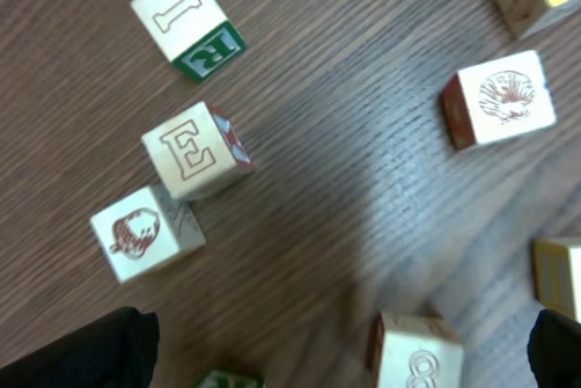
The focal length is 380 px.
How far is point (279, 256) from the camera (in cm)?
17.8
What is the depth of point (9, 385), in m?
0.06
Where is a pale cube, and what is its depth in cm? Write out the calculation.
Pixel: (146, 226)
Edge pixels: (129, 196), (163, 264)
Apparent size = sqrt((163 - 129)^2 + (264 - 196)^2) = 76 px
True size: about 3.1 cm
Distance = focal length * true size / apparent size = 380 * 3.1 / 76 = 15.5 cm
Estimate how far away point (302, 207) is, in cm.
17.7
